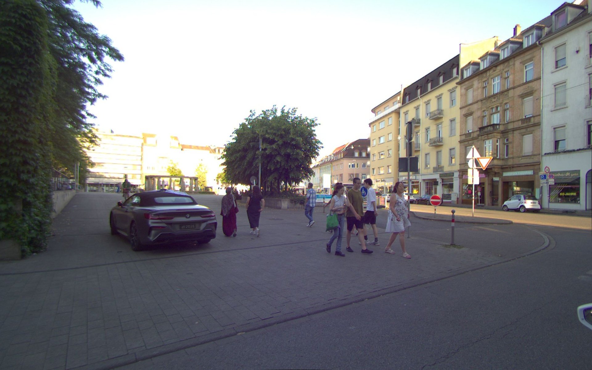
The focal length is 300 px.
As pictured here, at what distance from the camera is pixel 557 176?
27.9m

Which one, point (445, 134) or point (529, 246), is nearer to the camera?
point (529, 246)

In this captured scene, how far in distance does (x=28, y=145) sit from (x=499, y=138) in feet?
133

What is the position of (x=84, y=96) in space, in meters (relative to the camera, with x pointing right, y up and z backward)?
(-9.26, 3.76, -13.17)

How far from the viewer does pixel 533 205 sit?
88.9 ft

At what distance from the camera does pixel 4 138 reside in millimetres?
5880

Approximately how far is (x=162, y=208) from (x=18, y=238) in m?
2.76

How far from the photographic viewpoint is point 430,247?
7.99 metres

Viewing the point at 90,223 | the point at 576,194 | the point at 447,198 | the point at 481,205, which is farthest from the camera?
the point at 447,198

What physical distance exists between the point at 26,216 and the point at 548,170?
35.3 metres

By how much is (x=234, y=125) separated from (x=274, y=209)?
39.6 feet

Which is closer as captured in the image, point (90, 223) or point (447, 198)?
point (90, 223)

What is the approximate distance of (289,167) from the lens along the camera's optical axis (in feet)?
70.2

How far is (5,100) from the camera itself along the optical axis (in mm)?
5877

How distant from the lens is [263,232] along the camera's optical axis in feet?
31.4

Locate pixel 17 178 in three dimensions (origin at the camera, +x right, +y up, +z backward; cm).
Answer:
(-566, 18, -612)

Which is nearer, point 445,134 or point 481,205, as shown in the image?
point 481,205

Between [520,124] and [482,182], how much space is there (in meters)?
8.49

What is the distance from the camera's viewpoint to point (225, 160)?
27258 mm

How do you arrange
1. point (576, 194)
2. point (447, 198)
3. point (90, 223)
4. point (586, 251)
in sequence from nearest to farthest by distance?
1. point (586, 251)
2. point (90, 223)
3. point (576, 194)
4. point (447, 198)

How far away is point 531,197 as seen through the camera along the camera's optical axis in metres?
27.2

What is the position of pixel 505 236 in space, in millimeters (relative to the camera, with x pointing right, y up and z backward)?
(7041, -1602, -10302)

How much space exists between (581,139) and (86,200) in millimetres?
39339
